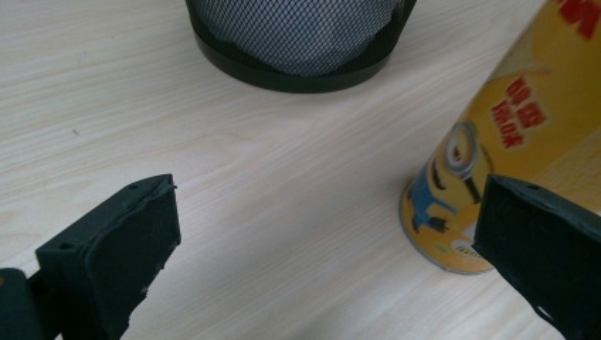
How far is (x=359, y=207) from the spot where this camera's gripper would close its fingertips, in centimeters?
9.2

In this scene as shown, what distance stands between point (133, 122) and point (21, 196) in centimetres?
7.7

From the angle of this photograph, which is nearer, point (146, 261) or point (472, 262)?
point (146, 261)

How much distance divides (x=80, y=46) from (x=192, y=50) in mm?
92

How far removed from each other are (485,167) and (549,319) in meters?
0.068

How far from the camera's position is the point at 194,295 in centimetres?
16.3

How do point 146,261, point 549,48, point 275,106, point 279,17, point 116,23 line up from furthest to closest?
point 116,23 → point 275,106 → point 279,17 → point 549,48 → point 146,261

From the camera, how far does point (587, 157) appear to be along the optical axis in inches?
3.75

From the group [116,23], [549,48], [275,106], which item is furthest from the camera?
[116,23]

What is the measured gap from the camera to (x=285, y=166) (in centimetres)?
21.1

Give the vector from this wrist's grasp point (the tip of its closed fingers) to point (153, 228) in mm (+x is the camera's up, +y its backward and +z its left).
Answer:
(-7, 37, 46)

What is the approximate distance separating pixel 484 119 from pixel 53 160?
0.797ft

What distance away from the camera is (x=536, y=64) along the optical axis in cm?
10.1

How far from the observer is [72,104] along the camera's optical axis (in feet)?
0.725

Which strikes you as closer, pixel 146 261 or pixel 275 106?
pixel 146 261

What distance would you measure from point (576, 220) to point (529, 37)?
0.074 m

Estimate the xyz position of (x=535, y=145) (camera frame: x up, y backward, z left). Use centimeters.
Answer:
(0.9, -10.6, -8.1)

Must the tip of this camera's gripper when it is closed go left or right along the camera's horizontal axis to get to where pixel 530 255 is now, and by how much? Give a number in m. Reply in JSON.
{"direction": "right", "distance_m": 0.046}

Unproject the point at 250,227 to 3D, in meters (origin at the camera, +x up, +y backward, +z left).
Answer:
(-0.034, -0.186, 0.030)

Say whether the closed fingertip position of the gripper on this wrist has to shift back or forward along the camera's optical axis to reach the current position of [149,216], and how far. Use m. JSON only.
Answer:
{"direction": "back", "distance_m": 0.039}

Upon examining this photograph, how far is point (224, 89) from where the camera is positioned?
0.243m

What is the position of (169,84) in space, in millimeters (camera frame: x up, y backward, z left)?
(68, -242, 104)

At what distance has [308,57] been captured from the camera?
0.754 feet

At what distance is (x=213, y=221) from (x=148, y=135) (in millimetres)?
81

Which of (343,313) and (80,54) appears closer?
(343,313)

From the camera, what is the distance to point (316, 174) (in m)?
0.210

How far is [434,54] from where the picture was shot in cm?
29.8
